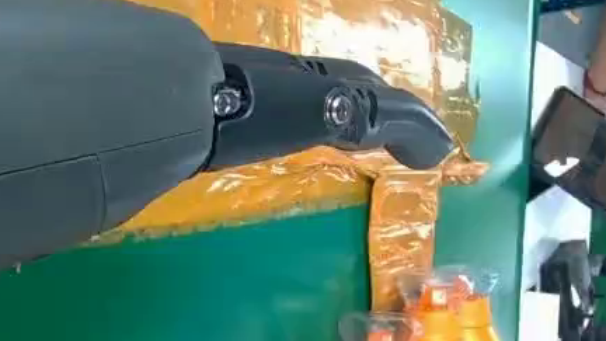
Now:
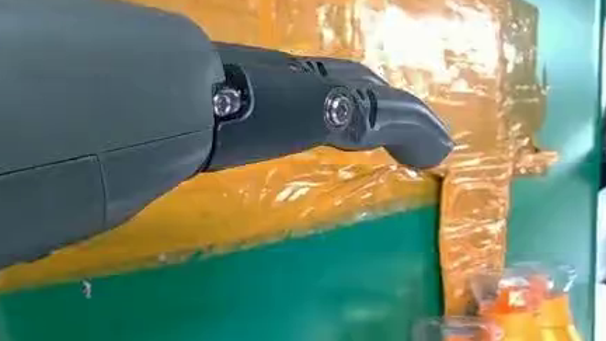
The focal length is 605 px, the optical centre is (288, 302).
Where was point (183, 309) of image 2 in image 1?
[112, 289]
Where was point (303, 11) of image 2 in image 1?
[242, 13]
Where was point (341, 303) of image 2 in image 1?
[271, 294]
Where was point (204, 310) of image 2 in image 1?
[133, 291]
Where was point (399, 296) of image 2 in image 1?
[328, 290]
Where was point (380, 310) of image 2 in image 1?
[310, 303]
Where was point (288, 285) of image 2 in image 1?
[218, 272]
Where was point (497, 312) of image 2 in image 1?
[420, 309]
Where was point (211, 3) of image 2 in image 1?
out of view
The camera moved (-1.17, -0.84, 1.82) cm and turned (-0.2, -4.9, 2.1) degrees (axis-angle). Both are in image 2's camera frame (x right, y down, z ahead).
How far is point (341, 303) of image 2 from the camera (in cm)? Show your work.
In image 1: (271, 294)
Lens distortion: small
With the camera's turn undone = (271, 294) rotated by (0.2, 4.9, -2.1) degrees = (322, 292)
Disparity in x = 322 - 341 = -19 px
Pixels from centre = 322 - 288 = 34 px
Depth = (focal length · move right - pixels from centre · move ahead) / disparity = (605 · (-1.17) - 34 · 1.82) / (-19) = (-707.85 - 61.88) / (-19) = -769.73 / (-19) = 40.5 cm
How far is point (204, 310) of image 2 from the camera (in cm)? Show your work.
In image 1: (133, 291)
Lens distortion: small
With the camera's turn undone = (133, 291) rotated by (0.2, 4.9, -2.1) degrees = (187, 294)
Disparity in x = 187 - 204 = -17 px
Pixels from centre = 187 - 288 = -101 px
Depth = (focal length · move right - pixels from centre · move ahead) / disparity = (605 · (-1.17) - (-101) · 1.82) / (-17) = (-707.85 - (-183.82)) / (-17) = -524.03 / (-17) = 30.8 cm
